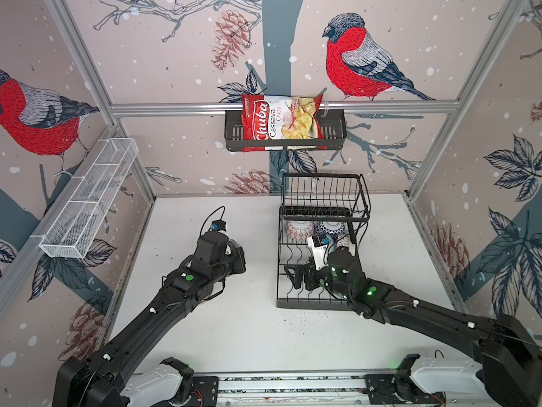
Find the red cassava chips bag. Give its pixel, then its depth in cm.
(264, 117), 88.3 cm
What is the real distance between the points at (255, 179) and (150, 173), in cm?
45.6
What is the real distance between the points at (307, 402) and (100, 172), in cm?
91.2
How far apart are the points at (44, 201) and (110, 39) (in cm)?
50.3
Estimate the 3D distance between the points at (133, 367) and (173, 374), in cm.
21.5
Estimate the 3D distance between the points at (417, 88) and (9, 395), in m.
1.390
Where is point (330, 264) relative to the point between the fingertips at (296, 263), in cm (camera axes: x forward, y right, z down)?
-19.6, 5.5, -3.0
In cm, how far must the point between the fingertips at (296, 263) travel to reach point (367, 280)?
22.4
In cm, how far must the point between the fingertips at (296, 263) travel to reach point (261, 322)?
23.0
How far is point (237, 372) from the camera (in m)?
0.781
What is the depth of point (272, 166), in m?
1.173
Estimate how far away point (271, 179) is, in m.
1.225
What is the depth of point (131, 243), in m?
1.123
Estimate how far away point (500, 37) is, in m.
0.773
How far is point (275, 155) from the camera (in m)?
1.133
